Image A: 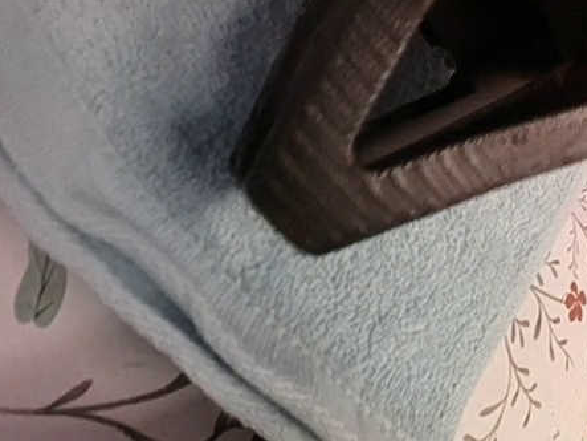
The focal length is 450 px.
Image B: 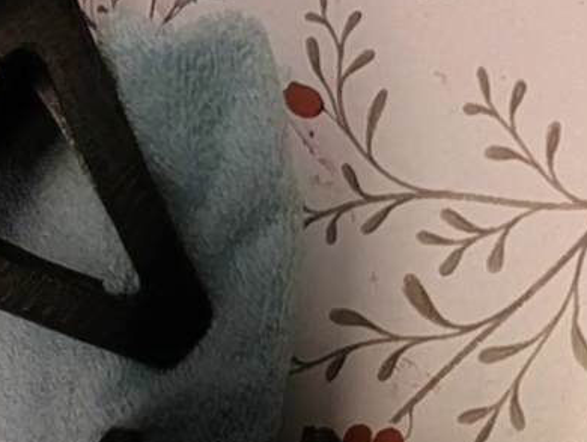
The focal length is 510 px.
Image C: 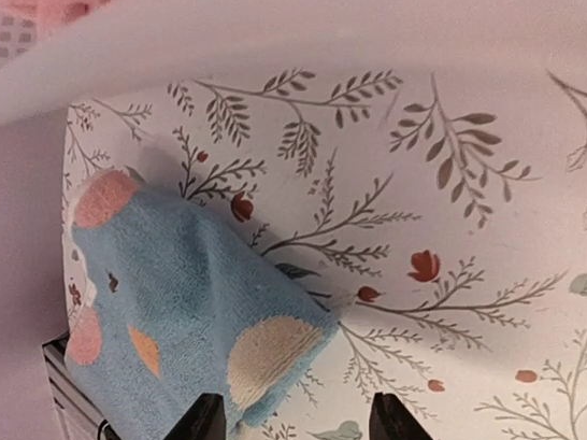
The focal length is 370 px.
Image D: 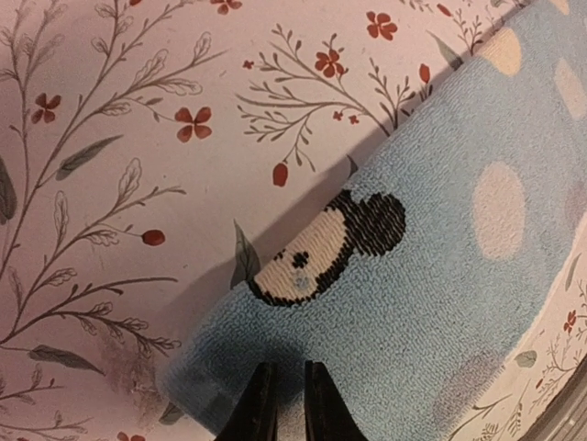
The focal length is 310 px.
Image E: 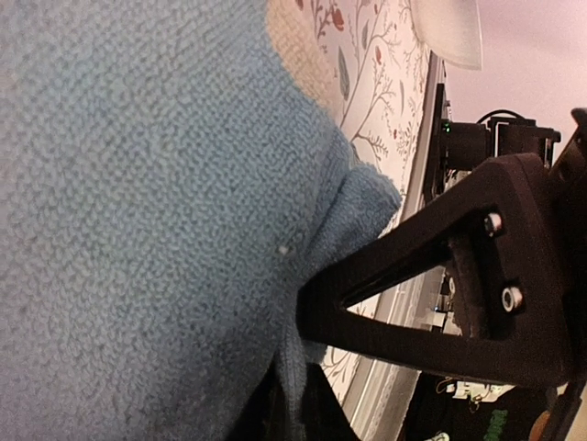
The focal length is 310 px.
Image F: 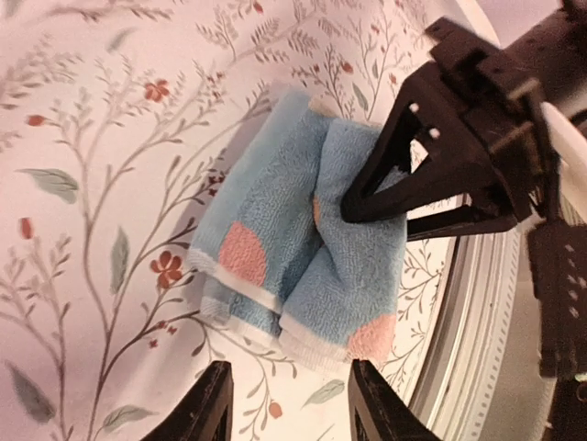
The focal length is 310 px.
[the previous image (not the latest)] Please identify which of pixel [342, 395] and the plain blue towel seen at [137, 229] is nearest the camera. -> Pretty sure it's the plain blue towel seen at [137, 229].
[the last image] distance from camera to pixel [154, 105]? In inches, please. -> The depth is 5.4 in.
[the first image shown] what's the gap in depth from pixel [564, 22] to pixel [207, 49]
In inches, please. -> That's about 1.4 in.
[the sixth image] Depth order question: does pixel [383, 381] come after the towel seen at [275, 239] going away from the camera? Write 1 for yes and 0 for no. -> 0
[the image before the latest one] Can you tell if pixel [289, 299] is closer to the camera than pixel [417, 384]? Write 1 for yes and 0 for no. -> 1
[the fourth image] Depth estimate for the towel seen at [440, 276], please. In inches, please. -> It's roughly 4.5 in from the lens.
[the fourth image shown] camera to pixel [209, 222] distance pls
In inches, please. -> 4.1 in.
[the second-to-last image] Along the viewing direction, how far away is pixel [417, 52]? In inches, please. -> Depth: 10.3 in.
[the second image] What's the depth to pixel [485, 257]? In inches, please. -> About 3.7 in.
